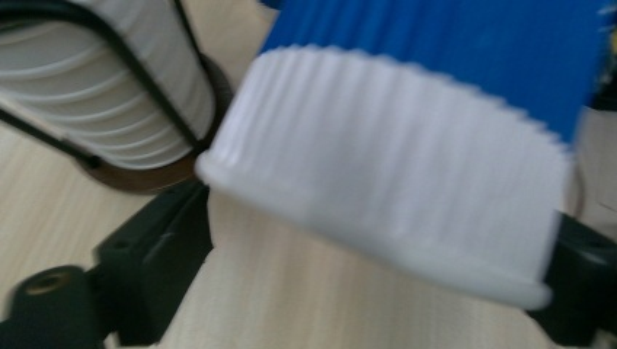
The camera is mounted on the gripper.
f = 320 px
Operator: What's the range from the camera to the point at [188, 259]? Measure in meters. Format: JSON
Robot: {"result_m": 0.079}
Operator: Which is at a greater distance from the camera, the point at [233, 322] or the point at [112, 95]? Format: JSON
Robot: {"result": "point at [233, 322]"}
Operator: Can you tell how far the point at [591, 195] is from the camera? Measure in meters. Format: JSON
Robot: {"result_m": 0.298}
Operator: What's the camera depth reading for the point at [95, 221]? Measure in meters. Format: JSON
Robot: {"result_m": 0.187}
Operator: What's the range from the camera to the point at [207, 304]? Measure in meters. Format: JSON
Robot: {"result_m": 0.175}
